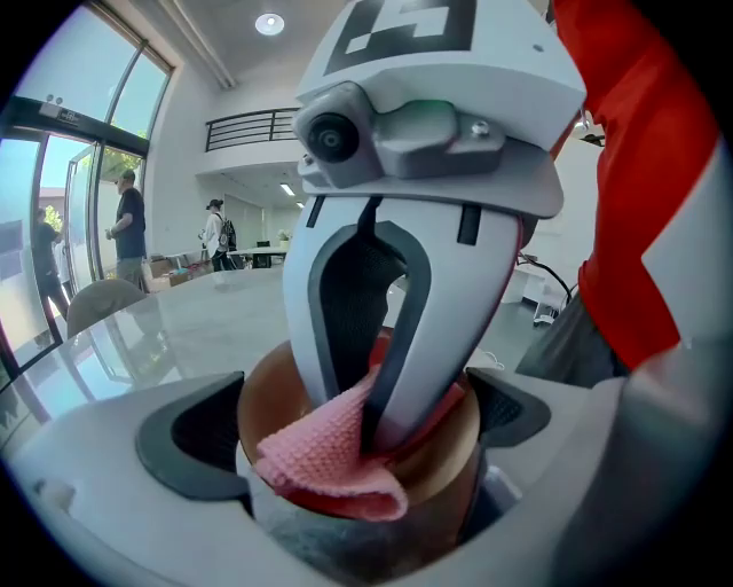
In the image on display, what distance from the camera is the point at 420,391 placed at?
63 mm

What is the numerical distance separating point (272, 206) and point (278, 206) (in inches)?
7.76

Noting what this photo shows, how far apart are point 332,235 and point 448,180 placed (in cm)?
6.4

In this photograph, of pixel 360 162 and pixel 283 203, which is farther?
pixel 283 203

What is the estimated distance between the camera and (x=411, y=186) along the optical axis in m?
0.07

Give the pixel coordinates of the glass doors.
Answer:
(80, 218)

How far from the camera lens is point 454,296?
0.204 feet

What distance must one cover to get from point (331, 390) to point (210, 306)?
13.58 inches

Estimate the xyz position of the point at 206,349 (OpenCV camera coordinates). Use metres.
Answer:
(-0.187, 0.069, 0.160)

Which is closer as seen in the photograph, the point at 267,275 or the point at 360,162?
the point at 360,162

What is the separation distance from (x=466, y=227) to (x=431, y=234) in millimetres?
15

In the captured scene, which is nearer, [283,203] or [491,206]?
[491,206]

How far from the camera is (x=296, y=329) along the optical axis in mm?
96

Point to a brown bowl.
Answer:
[451,454]

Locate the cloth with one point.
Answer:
(331, 459)

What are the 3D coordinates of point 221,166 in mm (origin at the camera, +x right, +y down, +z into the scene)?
(-2673, -2360, 2300)

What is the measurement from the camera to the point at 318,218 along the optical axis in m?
0.10

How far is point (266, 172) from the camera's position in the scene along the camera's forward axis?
2.92 metres

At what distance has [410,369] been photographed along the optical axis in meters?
0.07

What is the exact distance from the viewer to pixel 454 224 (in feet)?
0.21
